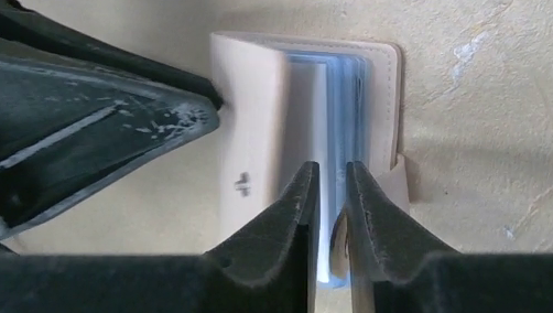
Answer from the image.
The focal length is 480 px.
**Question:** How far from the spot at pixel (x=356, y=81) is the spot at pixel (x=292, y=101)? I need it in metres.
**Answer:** roughly 0.025 metres

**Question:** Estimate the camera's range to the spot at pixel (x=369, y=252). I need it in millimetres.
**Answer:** It's about 79 millimetres away.

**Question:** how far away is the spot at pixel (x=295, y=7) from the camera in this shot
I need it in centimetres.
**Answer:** I'd say 18.3 centimetres.

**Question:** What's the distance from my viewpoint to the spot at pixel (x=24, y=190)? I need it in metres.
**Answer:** 0.176 metres, roughly.

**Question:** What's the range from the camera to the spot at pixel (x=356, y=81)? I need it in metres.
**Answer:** It's roughly 0.163 metres from the lens.

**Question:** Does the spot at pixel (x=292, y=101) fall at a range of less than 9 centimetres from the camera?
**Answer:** nope

